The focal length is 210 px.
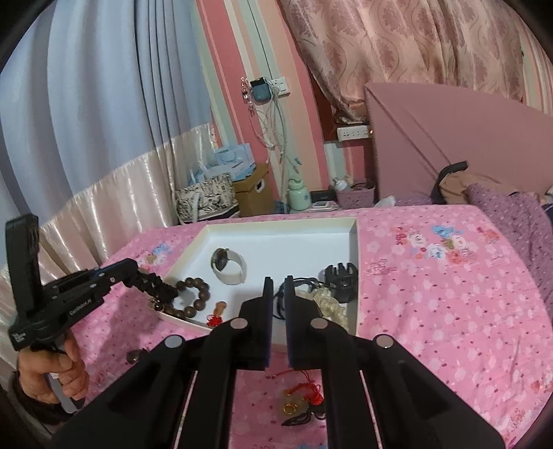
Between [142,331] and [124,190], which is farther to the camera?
[124,190]

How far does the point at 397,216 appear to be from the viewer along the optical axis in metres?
0.37

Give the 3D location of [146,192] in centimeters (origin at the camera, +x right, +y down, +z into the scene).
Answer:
(-45.1, -11.7, 63.0)

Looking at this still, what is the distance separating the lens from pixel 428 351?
0.537 ft

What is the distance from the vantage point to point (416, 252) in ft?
0.93

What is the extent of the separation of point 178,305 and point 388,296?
0.33 m

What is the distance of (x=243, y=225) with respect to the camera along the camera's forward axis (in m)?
0.44

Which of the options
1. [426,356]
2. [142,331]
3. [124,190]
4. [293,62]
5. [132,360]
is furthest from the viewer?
[293,62]

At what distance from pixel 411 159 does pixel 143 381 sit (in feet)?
3.30

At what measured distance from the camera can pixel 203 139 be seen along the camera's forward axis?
3.453 feet

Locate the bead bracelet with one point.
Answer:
(194, 294)

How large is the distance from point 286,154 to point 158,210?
0.67 meters

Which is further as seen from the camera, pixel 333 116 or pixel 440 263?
pixel 333 116

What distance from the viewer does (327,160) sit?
3.313ft

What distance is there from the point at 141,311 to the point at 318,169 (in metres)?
0.97

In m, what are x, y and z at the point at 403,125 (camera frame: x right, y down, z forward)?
(0.537, -0.429, 0.710)

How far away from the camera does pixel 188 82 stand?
0.82 meters

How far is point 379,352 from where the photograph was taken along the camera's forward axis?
5.7 cm
